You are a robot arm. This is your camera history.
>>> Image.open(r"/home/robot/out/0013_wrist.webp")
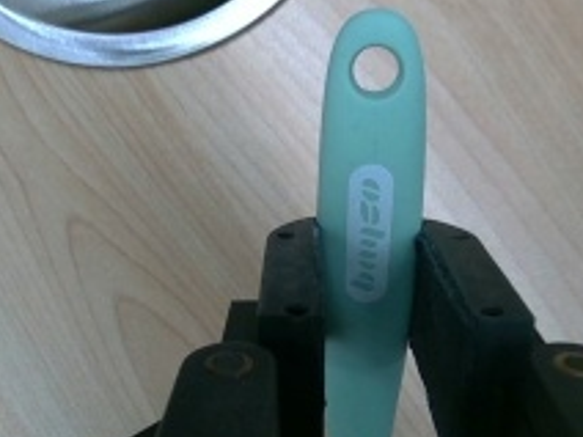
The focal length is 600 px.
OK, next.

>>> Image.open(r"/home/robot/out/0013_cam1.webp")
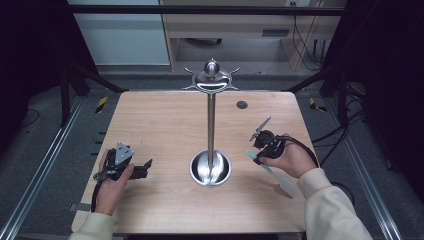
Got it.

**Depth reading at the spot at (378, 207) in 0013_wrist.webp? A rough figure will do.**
4 inches.

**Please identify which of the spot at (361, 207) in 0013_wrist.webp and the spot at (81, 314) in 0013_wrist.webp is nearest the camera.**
The spot at (361, 207) in 0013_wrist.webp.

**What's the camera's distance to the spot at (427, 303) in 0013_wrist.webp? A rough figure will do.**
4 inches.

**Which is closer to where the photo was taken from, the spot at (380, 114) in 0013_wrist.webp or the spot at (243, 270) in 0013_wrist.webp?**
The spot at (380, 114) in 0013_wrist.webp.

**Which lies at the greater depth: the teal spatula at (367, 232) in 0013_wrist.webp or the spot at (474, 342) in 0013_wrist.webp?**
The teal spatula at (367, 232) in 0013_wrist.webp.

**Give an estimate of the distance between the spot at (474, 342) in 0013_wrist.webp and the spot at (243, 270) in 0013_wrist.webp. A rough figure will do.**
5 inches.

